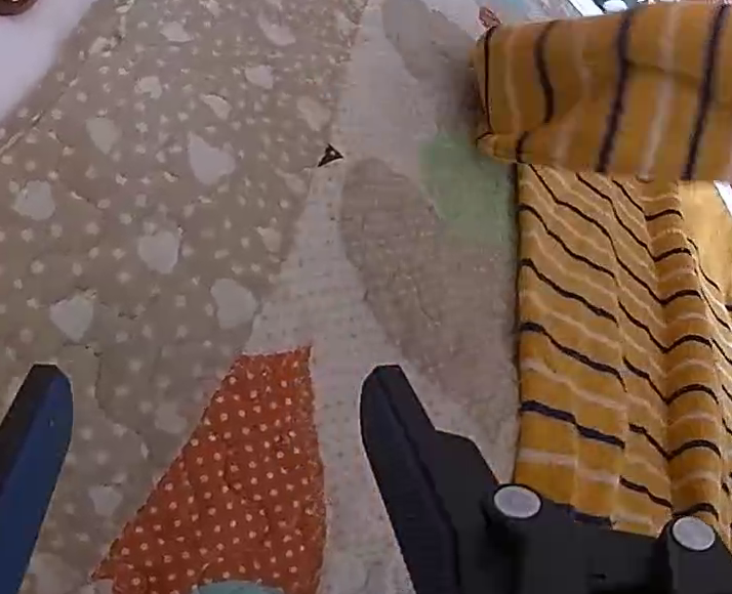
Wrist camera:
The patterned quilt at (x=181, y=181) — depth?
7.2 inches

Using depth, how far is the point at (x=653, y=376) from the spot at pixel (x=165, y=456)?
12.3 inches

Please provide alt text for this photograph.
A black gripper is positioned above a patterned quilt beside a striped mustard-yellow fabric item.

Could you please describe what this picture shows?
The picture shows the dark jaws of a gripper over a quilted cover with beige, orange and green patches, with a mustard-yellow striped piece of fabric lying on the right.

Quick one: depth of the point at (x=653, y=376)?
14.4 inches

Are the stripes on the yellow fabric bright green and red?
No, they are dark and pale.

